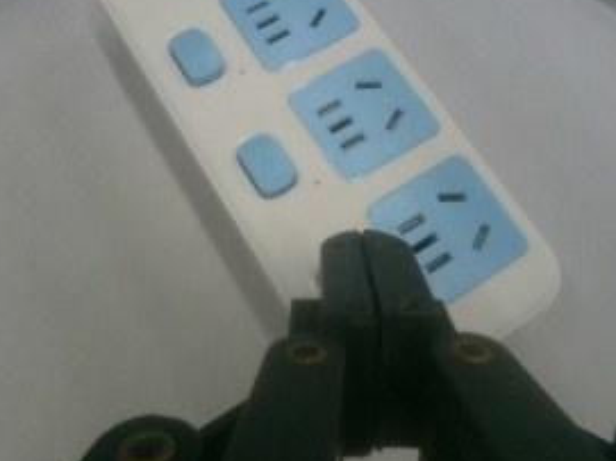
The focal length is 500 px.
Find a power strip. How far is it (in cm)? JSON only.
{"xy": [333, 151], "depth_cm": 14.1}
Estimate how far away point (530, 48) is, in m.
0.19
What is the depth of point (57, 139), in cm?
17.1
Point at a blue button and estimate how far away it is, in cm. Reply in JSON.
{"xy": [192, 48], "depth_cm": 14.6}
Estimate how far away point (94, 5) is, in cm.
18.5
